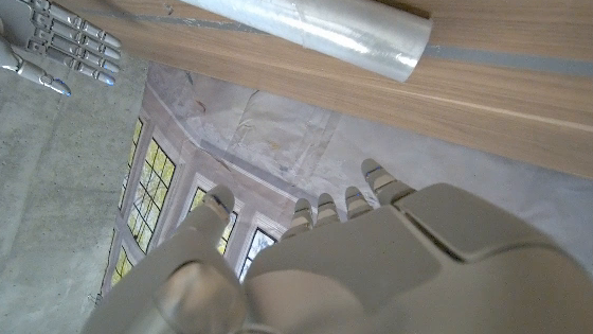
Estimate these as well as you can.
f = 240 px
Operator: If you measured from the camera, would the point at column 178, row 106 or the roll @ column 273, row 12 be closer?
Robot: The roll @ column 273, row 12.
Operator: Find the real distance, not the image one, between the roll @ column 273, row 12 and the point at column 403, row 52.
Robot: 10.6 cm.
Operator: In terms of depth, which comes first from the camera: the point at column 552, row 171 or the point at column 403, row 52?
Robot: The point at column 403, row 52.
